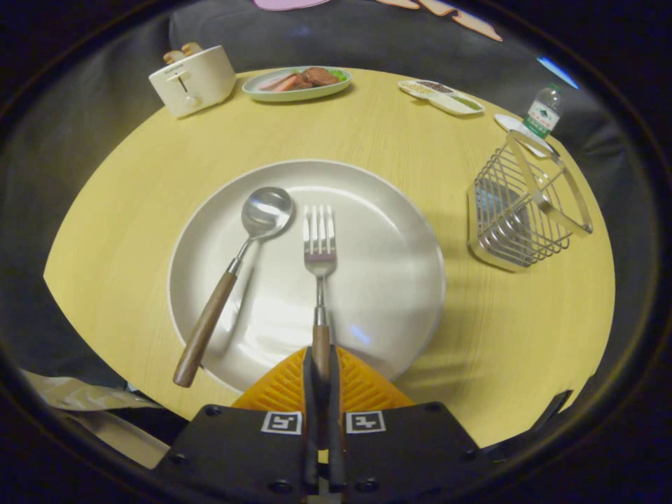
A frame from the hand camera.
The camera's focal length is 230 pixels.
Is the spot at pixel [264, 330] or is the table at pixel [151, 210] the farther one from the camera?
The table at pixel [151, 210] is deeper.
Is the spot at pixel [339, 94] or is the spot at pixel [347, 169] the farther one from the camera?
The spot at pixel [339, 94] is deeper.
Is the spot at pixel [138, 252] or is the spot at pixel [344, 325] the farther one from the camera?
The spot at pixel [138, 252] is deeper.
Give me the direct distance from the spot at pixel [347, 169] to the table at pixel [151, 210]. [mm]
Approximately 250 millimeters.
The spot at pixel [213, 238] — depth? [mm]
The depth is 187 millimeters.
